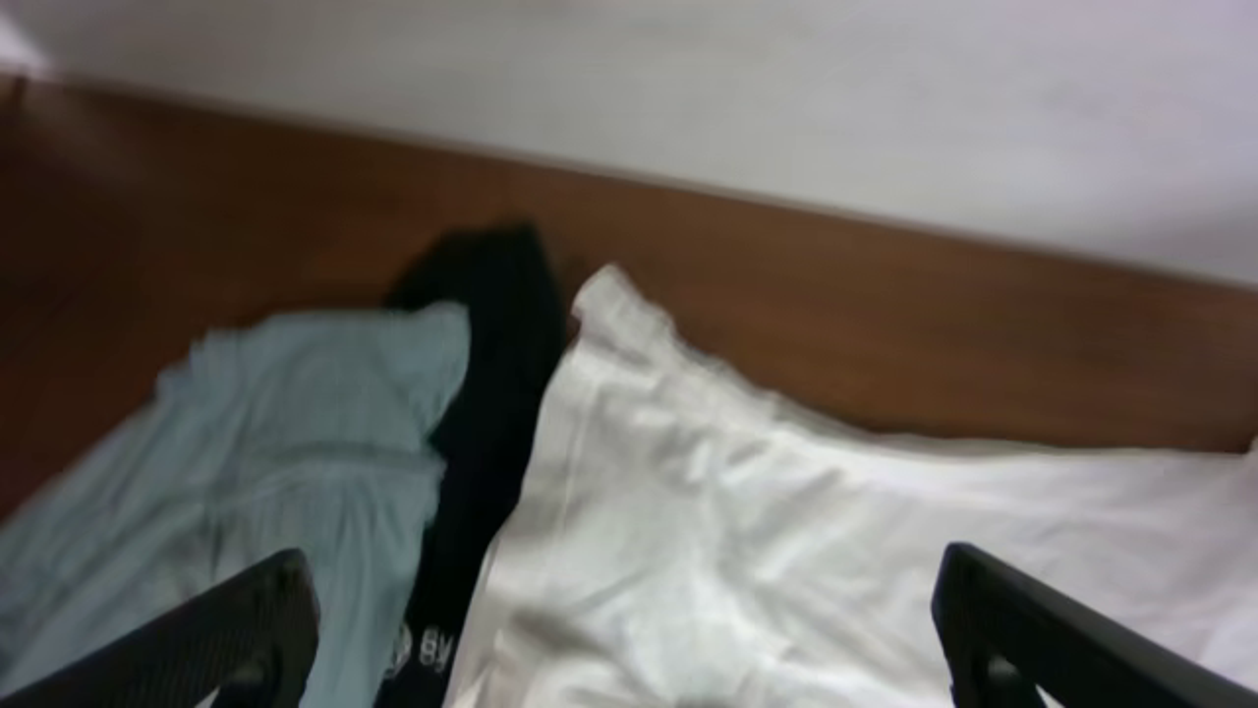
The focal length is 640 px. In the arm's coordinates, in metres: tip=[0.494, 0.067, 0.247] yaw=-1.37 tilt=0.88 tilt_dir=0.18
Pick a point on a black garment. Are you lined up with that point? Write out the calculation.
Black garment: pixel (482, 268)
Where the gripper would land if it went straight down: (619, 621)
Gap right in the image ≈ -0.084 m
Gap up in the image ≈ 0.195 m
Image right, in the arm's axes = (cos(yaw), sin(yaw)) = (cos(-1.37), sin(-1.37)) = (0.199, -0.980)
Image up, in the arm's axes = (-sin(yaw), cos(yaw)) = (0.980, 0.199)
Move = gap right · image right + gap up · image up = -0.084 · (0.199, -0.980) + 0.195 · (0.980, 0.199) = (0.174, 0.121) m
Goal = tip + move = (0.494, 0.067) + (0.174, 0.121) = (0.668, 0.188) m
Distance to move = √(0.174² + 0.121²) = 0.212 m
Lined up (within 0.02 m)? 0.212 ≥ 0.02, so no
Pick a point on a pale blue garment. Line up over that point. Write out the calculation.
Pale blue garment: pixel (272, 459)
Where the gripper would land if it went straight down: (619, 621)
Gap right in the image ≈ -0.177 m
Gap up in the image ≈ 0.074 m
Image right, in the arm's axes = (cos(yaw), sin(yaw)) = (cos(-1.37), sin(-1.37)) = (0.199, -0.980)
Image up, in the arm's axes = (-sin(yaw), cos(yaw)) = (0.980, 0.199)
Move = gap right · image right + gap up · image up = -0.177 · (0.199, -0.980) + 0.074 · (0.980, 0.199) = (0.037, 0.188) m
Goal = tip + move = (0.494, 0.067) + (0.037, 0.188) = (0.531, 0.255) m
Distance to move = √(0.037² + 0.188²) = 0.192 m
Lined up before the move (within 0.02 m)? 0.192 ≥ 0.02, so no
